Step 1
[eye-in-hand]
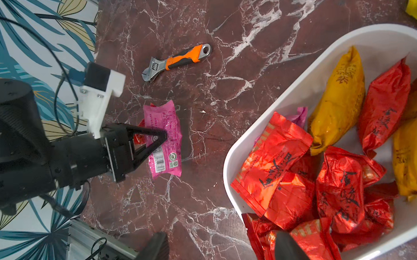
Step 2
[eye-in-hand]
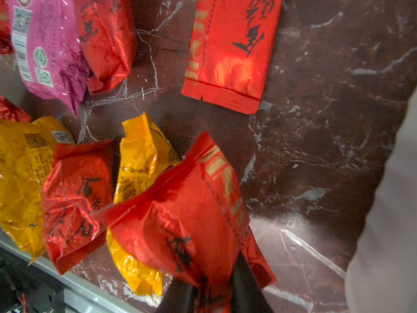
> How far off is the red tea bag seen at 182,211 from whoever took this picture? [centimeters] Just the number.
6.8
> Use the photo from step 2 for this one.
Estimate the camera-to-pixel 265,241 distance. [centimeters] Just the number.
13.4
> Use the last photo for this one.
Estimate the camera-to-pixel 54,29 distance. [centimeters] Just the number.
12.7
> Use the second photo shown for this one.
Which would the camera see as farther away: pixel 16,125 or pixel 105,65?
pixel 16,125
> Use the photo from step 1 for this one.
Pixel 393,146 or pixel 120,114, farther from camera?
pixel 120,114
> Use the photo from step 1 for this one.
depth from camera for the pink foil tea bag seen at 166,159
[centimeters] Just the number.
36.7
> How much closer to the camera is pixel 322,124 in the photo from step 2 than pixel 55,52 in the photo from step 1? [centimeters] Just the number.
53.8
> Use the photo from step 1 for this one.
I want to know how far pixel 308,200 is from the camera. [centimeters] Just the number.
19.2
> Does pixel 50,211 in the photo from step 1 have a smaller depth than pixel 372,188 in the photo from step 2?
No.
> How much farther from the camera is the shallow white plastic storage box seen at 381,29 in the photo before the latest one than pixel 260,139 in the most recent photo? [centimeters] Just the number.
5.2
